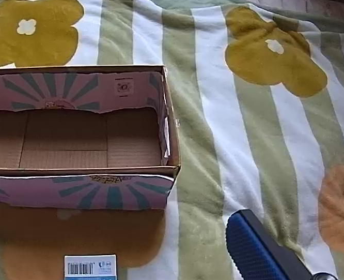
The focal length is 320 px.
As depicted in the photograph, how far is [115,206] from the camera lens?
417 mm

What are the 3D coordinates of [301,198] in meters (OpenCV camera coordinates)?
(0.212, 0.092, 0.475)

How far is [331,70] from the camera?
66.1 centimetres

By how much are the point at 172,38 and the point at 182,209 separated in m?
0.368

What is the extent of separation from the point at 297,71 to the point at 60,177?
538 millimetres

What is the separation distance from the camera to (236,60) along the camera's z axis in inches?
25.46

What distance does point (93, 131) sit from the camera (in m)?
0.490

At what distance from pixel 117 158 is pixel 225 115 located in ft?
0.688

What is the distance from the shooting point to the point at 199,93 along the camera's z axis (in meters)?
0.575

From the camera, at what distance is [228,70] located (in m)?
0.630

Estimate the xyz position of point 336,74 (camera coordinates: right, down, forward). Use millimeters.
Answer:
(391, -139, 658)

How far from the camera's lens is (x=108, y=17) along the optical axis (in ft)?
2.113

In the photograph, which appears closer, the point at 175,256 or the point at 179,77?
the point at 175,256

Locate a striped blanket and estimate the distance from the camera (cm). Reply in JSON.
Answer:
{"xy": [245, 143], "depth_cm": 52.3}

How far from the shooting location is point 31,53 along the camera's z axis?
0.546m

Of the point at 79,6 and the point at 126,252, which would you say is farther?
the point at 79,6

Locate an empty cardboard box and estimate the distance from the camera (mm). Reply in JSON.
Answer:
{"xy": [60, 179], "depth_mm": 338}

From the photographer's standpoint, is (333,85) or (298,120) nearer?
(298,120)

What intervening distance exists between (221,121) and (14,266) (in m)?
0.397
